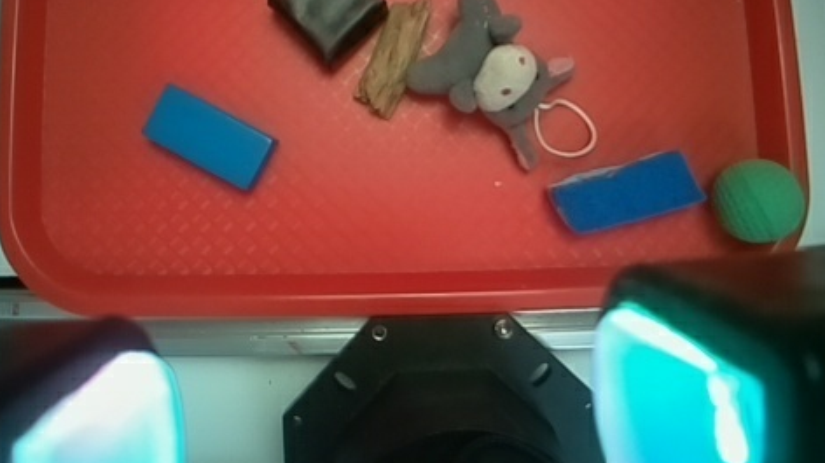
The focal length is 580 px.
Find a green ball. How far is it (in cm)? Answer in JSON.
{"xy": [759, 198], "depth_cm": 25.8}
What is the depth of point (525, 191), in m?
0.28
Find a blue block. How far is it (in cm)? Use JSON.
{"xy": [212, 137], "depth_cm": 27.9}
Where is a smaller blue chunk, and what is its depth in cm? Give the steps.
Pixel: (626, 191)
Edge pixels: (557, 213), (692, 176)
Apparent span = sqrt((692 - 557)^2 + (213 - 176)^2) = 140 px
Actual span: about 6.8 cm
Depth = focal length * actual span / apparent span = 580 * 6.8 / 140 = 28.2 cm
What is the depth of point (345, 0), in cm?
27.3
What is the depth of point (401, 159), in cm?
28.6
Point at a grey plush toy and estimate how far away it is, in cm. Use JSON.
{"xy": [492, 69], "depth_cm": 27.1}
